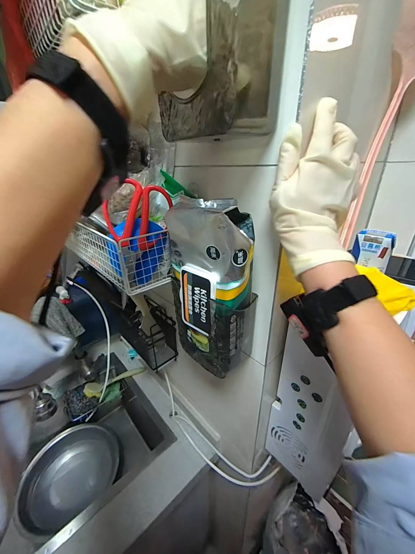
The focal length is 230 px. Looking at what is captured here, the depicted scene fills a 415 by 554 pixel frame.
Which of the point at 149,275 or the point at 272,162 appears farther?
the point at 149,275

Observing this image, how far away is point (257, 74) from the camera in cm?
23.7

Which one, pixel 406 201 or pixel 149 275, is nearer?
pixel 149 275

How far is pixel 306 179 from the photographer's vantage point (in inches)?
8.76

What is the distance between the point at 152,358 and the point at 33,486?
63.2 cm

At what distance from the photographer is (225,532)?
1.01 metres

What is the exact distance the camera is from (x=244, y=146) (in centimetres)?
27.7

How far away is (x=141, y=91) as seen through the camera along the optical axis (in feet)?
0.56

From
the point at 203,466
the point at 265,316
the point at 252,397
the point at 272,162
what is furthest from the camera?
the point at 203,466

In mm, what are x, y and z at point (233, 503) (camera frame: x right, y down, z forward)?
(118, 1021, 1023)

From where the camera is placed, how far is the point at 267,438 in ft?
1.69

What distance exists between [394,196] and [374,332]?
0.46 meters

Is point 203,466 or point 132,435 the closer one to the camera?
point 203,466

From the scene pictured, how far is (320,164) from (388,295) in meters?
0.23

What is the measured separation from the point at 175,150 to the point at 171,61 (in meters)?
0.19

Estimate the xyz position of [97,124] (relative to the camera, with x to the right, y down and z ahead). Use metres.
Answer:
(-0.075, -0.103, 0.154)

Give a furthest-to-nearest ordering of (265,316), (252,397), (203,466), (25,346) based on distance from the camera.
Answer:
(203,466) > (252,397) > (265,316) > (25,346)

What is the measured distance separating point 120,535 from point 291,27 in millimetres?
856

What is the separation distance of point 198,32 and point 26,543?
105.1 cm

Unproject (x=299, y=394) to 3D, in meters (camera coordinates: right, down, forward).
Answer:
(0.161, 0.205, 0.396)

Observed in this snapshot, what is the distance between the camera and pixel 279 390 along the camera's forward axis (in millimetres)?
435

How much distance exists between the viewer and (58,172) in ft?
0.47

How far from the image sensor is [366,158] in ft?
1.28
